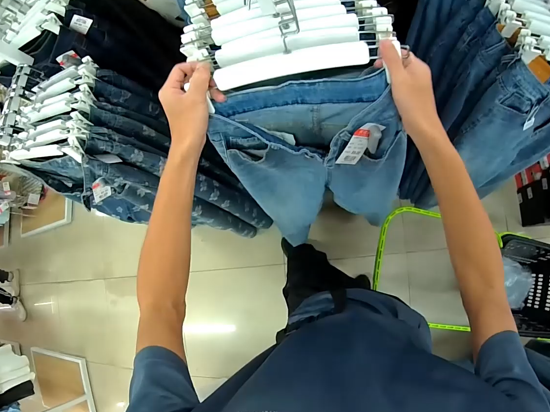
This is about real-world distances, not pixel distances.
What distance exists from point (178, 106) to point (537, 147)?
2.998ft

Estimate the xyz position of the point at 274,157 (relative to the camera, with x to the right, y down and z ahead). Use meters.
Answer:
(-0.001, -0.089, 0.551)

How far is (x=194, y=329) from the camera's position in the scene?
1586 mm

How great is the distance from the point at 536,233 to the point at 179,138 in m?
1.843

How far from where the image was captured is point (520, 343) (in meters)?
0.219

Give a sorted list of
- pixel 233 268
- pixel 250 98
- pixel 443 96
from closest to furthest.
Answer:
pixel 250 98 < pixel 443 96 < pixel 233 268

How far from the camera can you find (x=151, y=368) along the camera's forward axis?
0.845 ft

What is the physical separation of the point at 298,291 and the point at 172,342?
480mm

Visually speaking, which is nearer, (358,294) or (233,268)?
(358,294)

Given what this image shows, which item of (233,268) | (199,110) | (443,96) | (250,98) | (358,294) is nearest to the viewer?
(199,110)

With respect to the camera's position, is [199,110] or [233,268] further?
[233,268]

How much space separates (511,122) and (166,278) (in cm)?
73.4

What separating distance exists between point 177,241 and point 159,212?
0.150 feet

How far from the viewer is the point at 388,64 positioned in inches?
12.53

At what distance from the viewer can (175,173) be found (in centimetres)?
37.8

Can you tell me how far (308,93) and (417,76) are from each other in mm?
153

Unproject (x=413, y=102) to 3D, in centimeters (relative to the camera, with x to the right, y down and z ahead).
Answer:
(16.6, -13.1, 32.1)

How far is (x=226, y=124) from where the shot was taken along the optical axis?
42.9 cm

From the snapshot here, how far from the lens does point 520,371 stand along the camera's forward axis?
0.630 feet

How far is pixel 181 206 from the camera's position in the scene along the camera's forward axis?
38.4 cm

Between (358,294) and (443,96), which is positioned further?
(443,96)

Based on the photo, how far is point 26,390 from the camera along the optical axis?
1.059 metres

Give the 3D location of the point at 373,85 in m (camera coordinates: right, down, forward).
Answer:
(0.127, -0.161, 0.353)
